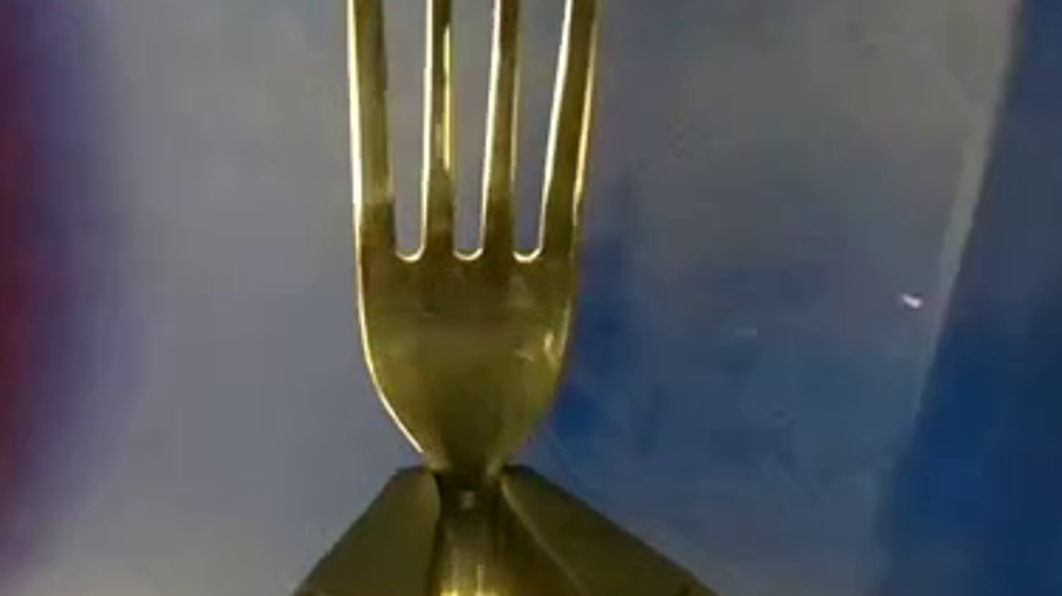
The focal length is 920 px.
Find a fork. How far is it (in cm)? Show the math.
Pixel: (461, 309)
Endpoints: (357, 261), (574, 261)
Size in the image = 574 - 357 = 217 px
Actual size ≈ 2.4 cm
Distance = focal length * actual size / size in the image = 920 * 2.4 / 217 = 10.2 cm
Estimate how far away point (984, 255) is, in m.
0.103
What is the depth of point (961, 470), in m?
0.107
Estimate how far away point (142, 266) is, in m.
0.151
